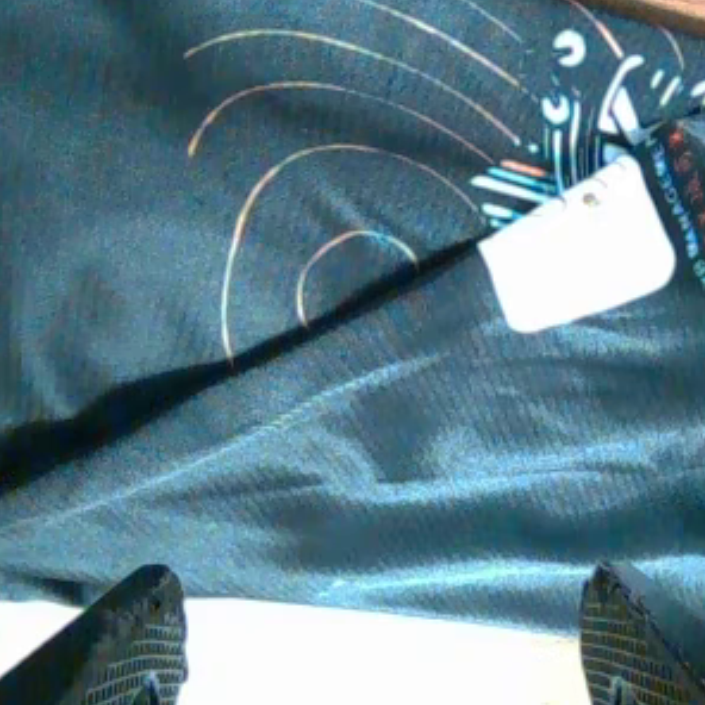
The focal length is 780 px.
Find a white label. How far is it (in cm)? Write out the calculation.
Location: (582, 258)
Endpoints: (494, 285), (658, 216)
Span in pixels = √((658 - 494)² + (285 - 216)²) = 178 px
True span ≈ 3.6 cm
Depth = focal length × true span / span in pixels = 780 × 3.6 / 178 = 15.8 cm
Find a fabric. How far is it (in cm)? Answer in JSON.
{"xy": [79, 160], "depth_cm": 13.9}
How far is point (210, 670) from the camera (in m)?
0.243
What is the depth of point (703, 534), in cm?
20.4
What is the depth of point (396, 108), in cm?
14.4
